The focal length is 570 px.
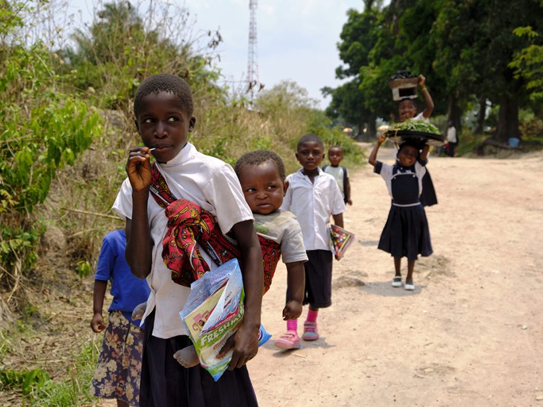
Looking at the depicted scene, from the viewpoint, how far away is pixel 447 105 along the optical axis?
30855mm

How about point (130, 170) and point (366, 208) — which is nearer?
point (130, 170)

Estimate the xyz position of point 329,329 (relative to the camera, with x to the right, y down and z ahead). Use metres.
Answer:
(0.50, 1.08, 4.92)

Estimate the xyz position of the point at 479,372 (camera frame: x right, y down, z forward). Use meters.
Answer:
(1.41, 1.15, 3.95)

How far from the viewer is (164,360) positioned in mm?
2044

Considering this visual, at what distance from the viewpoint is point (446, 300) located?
221 inches

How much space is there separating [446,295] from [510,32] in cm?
1657

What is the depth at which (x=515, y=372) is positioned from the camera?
12.9ft

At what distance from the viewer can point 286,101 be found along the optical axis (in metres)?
15.5

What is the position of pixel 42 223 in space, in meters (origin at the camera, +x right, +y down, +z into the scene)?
(-1.93, 0.16, 4.75)

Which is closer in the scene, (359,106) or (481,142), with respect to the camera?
(481,142)

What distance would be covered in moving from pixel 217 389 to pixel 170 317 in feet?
1.01

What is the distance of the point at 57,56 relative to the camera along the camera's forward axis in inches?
240

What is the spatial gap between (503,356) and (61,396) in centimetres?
306

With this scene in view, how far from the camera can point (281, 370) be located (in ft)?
13.5

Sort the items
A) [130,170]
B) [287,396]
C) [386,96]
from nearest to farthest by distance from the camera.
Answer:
[130,170] → [287,396] → [386,96]

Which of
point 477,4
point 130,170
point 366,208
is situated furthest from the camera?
point 477,4

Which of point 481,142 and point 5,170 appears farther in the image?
point 481,142

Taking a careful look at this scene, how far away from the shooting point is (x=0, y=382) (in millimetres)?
3583

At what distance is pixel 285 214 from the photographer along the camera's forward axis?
250 centimetres

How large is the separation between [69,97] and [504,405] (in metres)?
4.01

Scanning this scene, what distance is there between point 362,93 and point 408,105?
37.7 metres

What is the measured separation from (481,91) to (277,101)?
9.78 m
